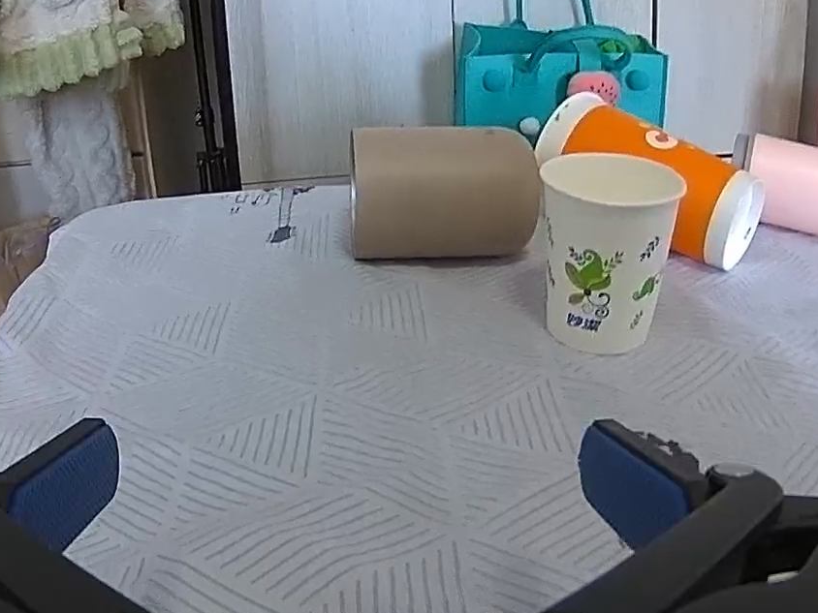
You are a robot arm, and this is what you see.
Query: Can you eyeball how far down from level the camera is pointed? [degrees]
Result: 28 deg
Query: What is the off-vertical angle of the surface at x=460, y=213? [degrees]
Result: 2 deg
